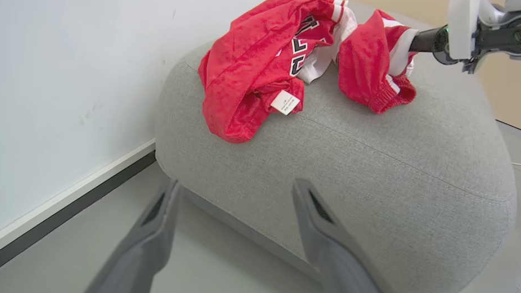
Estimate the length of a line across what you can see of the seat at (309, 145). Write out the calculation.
True size ≈ 53.6 cm
Opposite edges: (159, 96), (515, 214)
Size in the image = √((515 − 159)² + (214 − 96)²) = 375 px
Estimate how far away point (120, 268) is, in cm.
6.8
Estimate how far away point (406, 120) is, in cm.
36.1
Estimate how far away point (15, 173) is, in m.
0.421
